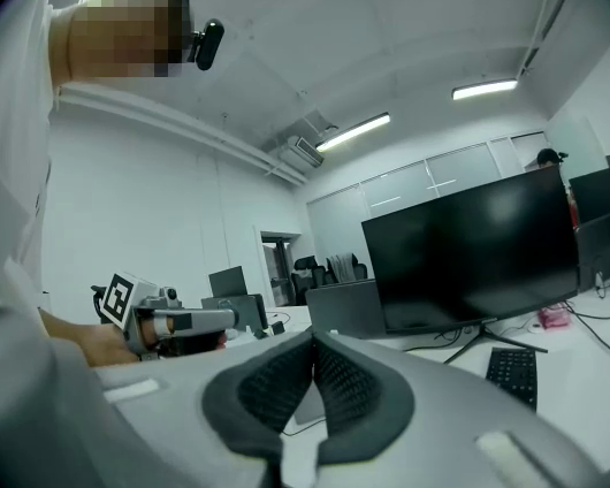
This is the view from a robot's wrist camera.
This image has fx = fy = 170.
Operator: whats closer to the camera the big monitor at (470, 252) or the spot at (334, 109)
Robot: big monitor at (470, 252)
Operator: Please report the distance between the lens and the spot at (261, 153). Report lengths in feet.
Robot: 8.3
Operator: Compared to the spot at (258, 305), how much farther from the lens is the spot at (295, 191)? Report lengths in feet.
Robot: 9.3
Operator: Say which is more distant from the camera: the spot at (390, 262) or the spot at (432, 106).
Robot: spot at (432, 106)
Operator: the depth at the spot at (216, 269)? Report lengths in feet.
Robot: 6.3
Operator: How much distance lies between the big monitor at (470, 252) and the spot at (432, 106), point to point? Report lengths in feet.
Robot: 12.4
